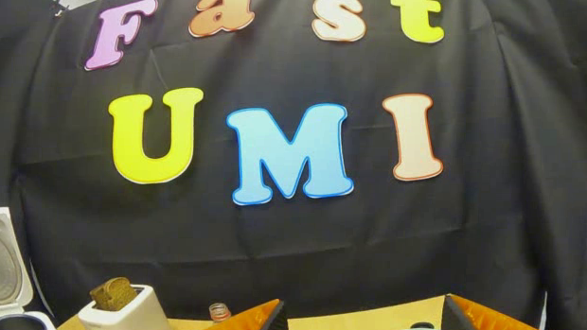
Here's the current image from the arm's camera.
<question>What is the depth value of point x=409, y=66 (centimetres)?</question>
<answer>87.2</answer>
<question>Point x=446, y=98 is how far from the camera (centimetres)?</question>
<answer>84.4</answer>
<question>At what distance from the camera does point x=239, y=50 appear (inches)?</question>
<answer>36.1</answer>
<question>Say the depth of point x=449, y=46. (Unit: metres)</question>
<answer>0.870</answer>
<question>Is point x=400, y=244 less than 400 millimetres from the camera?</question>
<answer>No</answer>
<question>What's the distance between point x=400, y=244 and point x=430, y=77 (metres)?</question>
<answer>0.597</answer>
